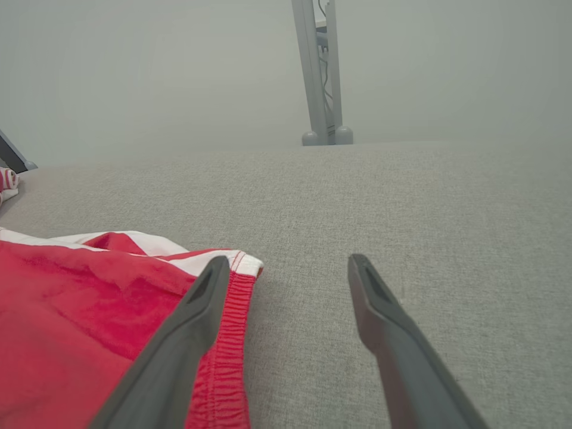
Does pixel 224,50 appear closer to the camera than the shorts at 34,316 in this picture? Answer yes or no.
no
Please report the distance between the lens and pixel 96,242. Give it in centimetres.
~25.3 cm
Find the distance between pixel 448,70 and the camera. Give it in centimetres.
~55.8 cm
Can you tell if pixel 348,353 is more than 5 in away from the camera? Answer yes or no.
yes
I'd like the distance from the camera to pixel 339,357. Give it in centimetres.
~16.7 cm
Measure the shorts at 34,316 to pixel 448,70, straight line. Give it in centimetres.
~68.5 cm
